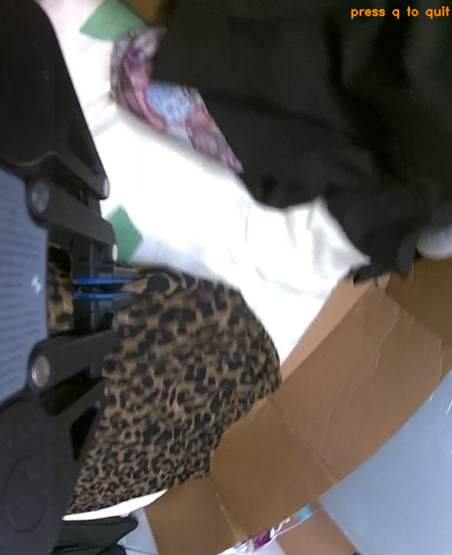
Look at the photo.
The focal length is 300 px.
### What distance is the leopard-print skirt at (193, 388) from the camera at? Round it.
approximately 14 inches

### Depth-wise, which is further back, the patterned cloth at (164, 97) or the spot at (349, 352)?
the spot at (349, 352)

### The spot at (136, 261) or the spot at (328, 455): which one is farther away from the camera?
the spot at (328, 455)

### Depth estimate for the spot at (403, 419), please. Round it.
approximately 15 inches

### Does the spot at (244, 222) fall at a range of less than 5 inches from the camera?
no

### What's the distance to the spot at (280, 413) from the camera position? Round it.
approximately 20 inches

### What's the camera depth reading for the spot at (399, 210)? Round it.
approximately 10 inches

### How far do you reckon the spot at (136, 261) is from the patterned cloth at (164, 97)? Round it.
approximately 5 inches

